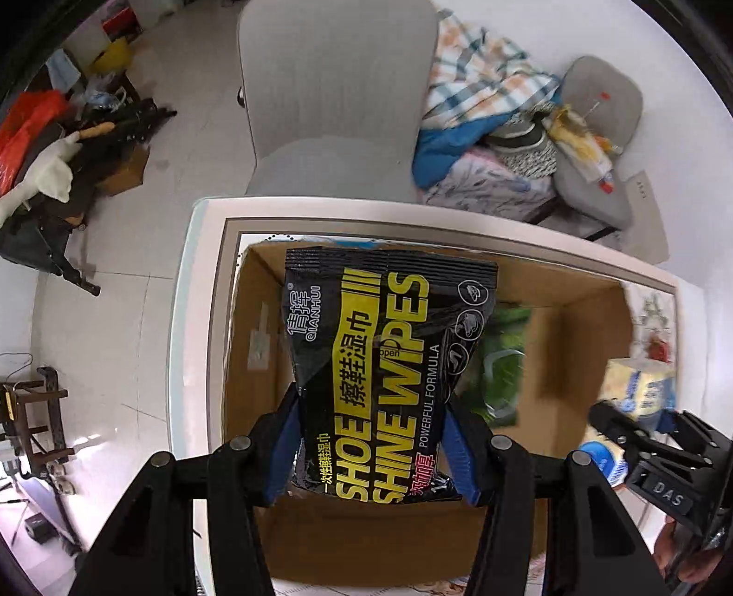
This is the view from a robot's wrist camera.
Can you see a grey chair? Answer: yes
Do you have the open cardboard box in sight? Answer: yes
Say the depth of point 438,280. Give it in cm. Answer: 9.3
Which has the lower depth value, point 497,337 or point 156,381? Answer: point 497,337
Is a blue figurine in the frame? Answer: no
